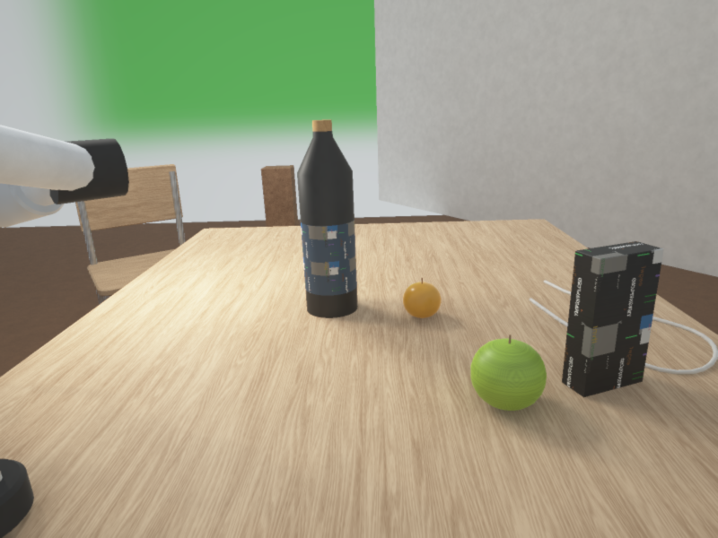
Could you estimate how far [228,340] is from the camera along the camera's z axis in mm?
755

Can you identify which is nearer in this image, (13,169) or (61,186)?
(13,169)

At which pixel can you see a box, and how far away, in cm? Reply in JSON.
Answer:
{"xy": [610, 316], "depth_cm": 55.4}

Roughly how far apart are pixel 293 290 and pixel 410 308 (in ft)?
0.868

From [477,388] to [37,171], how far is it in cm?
48.2

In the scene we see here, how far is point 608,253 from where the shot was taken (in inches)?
21.36

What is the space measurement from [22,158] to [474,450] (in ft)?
1.610

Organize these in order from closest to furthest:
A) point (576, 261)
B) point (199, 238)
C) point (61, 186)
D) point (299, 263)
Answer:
point (61, 186)
point (576, 261)
point (299, 263)
point (199, 238)

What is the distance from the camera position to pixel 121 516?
1.415 ft

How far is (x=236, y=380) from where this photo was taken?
64.2 cm

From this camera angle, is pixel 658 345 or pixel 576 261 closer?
pixel 576 261

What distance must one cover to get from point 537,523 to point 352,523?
152 mm

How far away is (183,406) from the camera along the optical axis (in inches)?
23.20

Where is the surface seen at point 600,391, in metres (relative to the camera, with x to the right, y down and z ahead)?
(0.283, 0.143, 0.584)

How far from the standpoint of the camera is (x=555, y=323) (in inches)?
30.38

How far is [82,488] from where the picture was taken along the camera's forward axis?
1.529ft

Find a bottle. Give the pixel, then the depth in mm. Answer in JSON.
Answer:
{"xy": [328, 226], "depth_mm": 772}

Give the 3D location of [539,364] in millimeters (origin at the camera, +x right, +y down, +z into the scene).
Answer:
(194, 102, 535)

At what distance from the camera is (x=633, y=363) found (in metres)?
0.589
